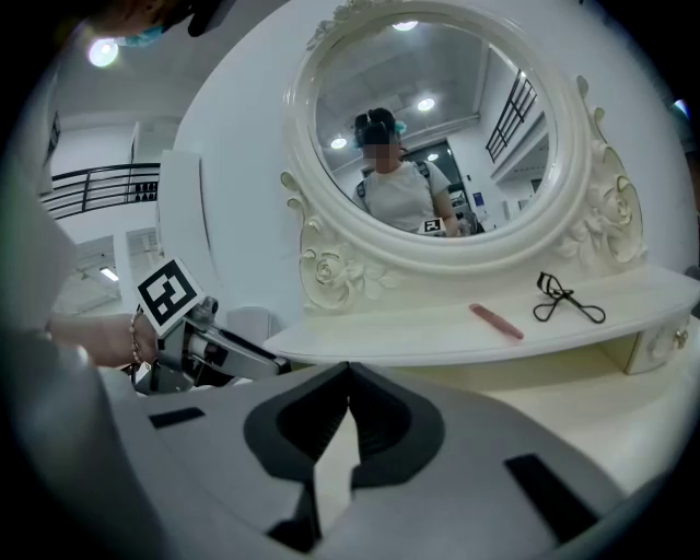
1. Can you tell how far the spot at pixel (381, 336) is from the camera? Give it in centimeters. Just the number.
20.6
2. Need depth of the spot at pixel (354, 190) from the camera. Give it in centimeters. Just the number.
27.0
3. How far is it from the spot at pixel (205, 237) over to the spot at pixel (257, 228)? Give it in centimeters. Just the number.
57.0
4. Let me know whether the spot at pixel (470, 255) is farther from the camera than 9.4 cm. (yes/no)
yes
